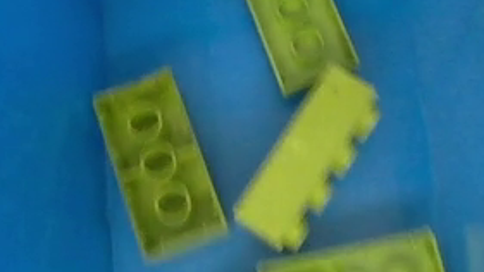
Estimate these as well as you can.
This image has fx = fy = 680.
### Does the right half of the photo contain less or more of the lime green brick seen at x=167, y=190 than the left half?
Less

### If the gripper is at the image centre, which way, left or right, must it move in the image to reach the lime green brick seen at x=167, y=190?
Left

